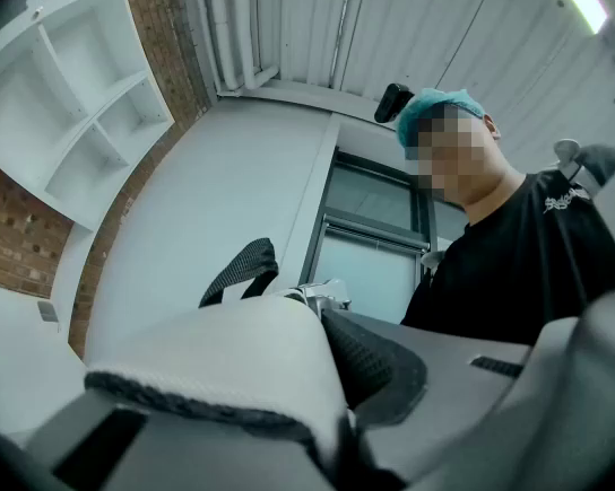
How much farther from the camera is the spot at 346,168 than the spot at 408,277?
~38.4 cm

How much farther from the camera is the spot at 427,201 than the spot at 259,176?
~38.5 cm

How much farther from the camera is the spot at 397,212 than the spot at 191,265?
~72.4 cm

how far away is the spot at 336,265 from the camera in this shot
~112.9 cm

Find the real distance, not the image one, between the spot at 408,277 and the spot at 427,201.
~74.3 cm

